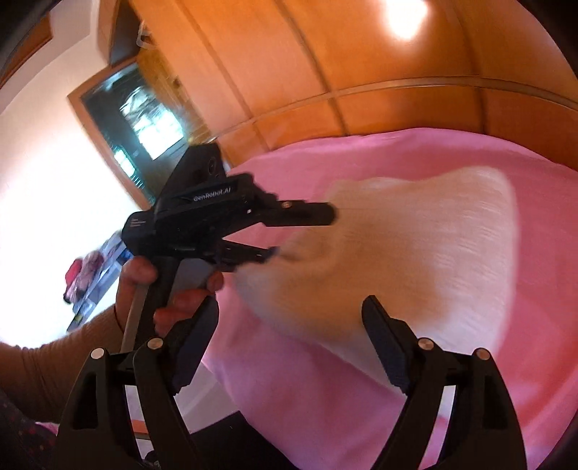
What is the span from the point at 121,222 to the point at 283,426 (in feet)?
7.271

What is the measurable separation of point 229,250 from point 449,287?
0.207 m

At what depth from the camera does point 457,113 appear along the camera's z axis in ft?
0.968

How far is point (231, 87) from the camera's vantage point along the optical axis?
25.52 inches

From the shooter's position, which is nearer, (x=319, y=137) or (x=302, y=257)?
(x=302, y=257)

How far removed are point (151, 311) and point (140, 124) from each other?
3.699m

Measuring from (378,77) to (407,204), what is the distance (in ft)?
1.121

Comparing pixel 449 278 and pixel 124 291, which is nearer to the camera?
pixel 124 291

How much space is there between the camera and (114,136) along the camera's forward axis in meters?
2.258

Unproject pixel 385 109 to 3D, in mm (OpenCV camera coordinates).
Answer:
(229, -309, 417)

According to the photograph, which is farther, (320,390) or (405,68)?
(405,68)

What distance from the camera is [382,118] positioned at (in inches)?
17.29

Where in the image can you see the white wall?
(47, 202)

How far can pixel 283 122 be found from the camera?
2.167ft

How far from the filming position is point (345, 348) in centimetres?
15.6

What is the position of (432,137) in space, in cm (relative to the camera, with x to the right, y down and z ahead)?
(29.3, -20.9, 34.1)

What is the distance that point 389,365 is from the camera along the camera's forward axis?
0.075 m

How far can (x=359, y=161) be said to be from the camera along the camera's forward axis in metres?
0.408
